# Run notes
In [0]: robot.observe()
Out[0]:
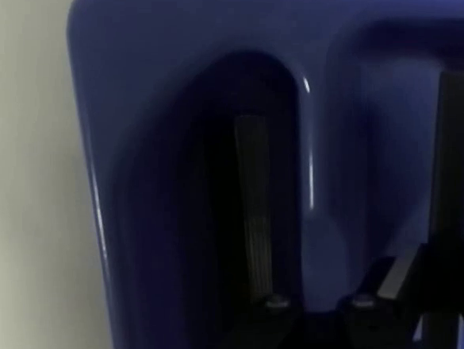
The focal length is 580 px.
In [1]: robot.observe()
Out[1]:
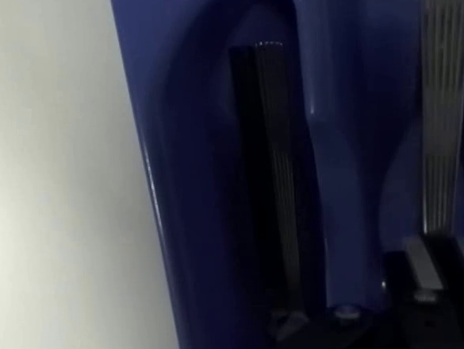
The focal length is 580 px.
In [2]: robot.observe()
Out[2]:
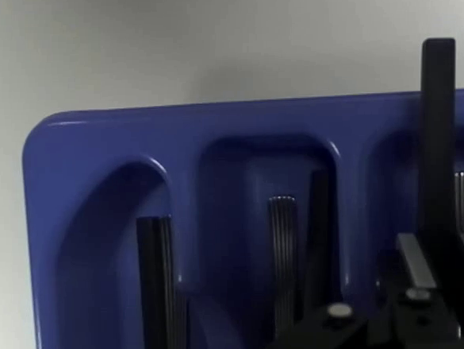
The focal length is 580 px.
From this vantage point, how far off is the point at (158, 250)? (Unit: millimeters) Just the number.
277
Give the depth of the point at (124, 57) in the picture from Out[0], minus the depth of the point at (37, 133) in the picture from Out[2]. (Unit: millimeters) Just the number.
-77
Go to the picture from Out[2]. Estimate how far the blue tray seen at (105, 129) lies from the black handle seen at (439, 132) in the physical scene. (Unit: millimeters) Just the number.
135
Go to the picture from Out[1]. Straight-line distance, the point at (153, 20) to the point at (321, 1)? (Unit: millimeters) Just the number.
61
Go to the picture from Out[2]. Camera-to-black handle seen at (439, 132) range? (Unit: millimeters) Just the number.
165
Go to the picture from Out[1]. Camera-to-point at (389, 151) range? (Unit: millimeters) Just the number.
243
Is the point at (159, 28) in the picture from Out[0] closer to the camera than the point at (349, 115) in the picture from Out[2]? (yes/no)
Yes.
